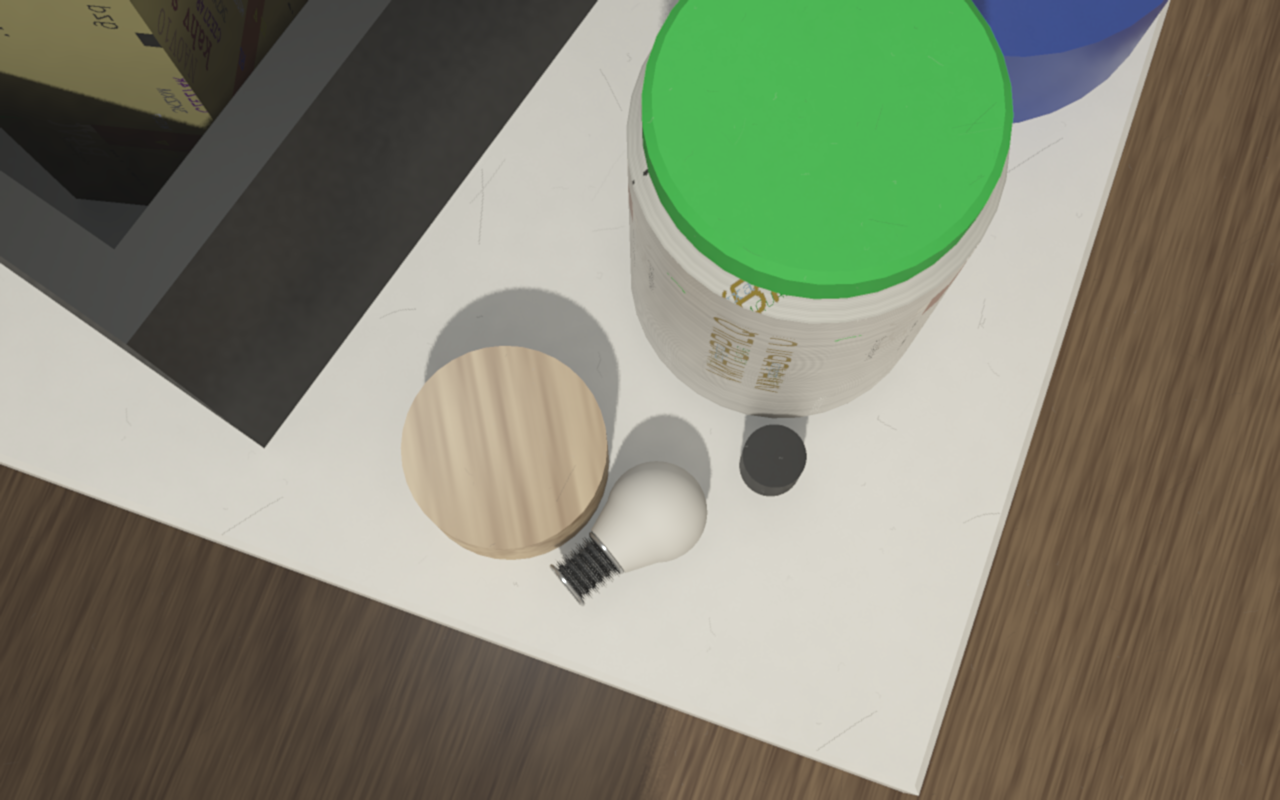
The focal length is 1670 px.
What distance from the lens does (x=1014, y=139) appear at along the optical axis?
0.458m

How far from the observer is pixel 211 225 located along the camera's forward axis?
328 mm

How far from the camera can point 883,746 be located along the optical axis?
0.426 meters

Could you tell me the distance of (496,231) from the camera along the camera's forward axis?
45.3 cm

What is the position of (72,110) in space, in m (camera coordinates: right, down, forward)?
(-0.130, -0.066, 0.381)

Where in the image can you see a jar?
[808,189]

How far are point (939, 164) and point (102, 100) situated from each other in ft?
0.611

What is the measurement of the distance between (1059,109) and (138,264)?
257 mm

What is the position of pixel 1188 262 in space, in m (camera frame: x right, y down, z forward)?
(0.452, -0.113, 1.372)

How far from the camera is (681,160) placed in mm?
322

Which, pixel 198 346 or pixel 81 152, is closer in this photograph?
pixel 198 346

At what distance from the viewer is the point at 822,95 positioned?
1.065 ft

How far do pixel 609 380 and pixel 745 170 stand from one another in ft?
0.434

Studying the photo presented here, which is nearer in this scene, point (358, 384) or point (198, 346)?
point (198, 346)

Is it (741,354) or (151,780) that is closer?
(741,354)

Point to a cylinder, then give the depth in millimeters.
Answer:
[506, 452], 415 millimeters

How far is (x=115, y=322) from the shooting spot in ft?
1.065

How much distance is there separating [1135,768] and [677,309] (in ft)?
3.408

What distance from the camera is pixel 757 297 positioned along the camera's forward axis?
335mm
